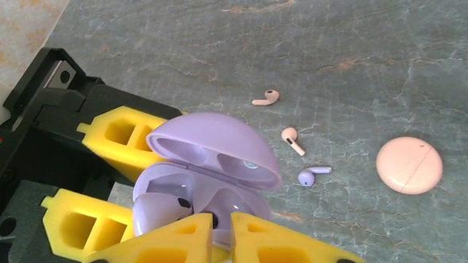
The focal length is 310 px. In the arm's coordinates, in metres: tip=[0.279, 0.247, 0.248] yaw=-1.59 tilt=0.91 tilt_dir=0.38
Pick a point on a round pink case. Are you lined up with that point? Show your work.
Round pink case: at (409, 164)
Going straight down, the gripper lands at: (232, 226)
Offset right in the picture ≈ 0.074 m
Offset up in the picture ≈ 0.048 m
Picture right, in the arm's axes = (cos(yaw), sin(yaw)) = (cos(-1.59), sin(-1.59)) = (-0.019, -1.000)
Picture up, in the arm's axes = (-sin(yaw), cos(yaw)) = (1.000, -0.019)
Move = offset right × picture right + offset up × picture up = 0.074 × (-0.019, -1.000) + 0.048 × (1.000, -0.019) = (0.047, -0.075) m
Target = tip + move = (0.279, 0.247) + (0.047, -0.075) = (0.326, 0.172) m
Distance to move = √(0.047² + (-0.075)²) = 0.089 m
Lined up (within 0.02 m)? 0.089 ≥ 0.02, so no
